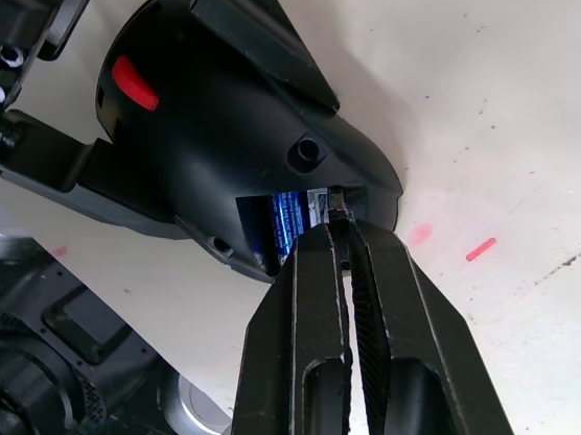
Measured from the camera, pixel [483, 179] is 124 mm away.
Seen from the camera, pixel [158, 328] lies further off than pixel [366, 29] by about 67 mm.
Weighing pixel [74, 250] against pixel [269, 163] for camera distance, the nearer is pixel [269, 163].
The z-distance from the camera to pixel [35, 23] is 86 mm.
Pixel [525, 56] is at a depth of 109 mm.
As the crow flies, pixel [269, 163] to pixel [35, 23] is 60 mm.
